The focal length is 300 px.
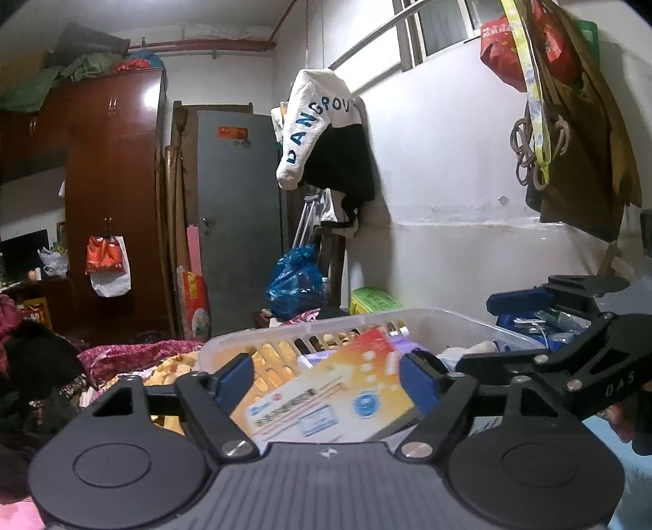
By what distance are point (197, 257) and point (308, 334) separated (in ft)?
7.82

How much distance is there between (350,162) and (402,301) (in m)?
0.66

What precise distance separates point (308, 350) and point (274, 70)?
3110 millimetres

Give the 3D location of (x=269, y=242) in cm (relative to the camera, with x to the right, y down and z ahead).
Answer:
(-50.2, -41.8, 266.5)

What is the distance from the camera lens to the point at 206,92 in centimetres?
227.9

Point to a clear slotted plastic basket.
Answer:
(428,316)

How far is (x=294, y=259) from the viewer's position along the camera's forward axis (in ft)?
5.67

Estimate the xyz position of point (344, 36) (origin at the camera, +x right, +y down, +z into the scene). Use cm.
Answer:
(11.2, -148.2, 132.1)

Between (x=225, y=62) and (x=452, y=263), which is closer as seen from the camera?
(x=452, y=263)

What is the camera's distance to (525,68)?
1.219 feet

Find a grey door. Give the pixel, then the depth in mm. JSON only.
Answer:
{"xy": [241, 219], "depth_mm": 2506}

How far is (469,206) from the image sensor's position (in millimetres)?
898

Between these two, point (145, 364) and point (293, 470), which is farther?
point (145, 364)

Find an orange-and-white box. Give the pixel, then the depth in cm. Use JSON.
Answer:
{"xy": [338, 391], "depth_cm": 19.6}

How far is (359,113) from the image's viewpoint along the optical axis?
1.35 metres

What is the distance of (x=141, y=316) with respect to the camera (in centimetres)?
197.9

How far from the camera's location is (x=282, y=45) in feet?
7.02

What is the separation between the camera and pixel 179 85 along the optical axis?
84.76 inches

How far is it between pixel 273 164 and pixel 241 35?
1459mm

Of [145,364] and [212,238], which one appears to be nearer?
[145,364]
